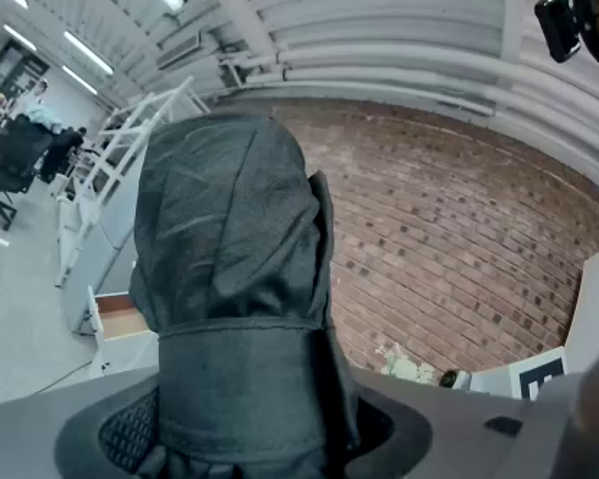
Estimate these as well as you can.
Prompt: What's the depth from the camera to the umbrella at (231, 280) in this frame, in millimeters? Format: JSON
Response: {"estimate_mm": 65}

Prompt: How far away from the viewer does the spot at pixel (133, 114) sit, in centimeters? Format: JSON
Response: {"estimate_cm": 177.9}

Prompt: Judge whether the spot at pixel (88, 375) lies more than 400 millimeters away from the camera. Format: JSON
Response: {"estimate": true}

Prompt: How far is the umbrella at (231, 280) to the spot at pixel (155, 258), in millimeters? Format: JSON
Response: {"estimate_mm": 31}

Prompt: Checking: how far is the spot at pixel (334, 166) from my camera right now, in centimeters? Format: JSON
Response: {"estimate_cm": 144.5}

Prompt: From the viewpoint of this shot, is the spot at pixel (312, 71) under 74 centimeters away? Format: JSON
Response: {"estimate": false}

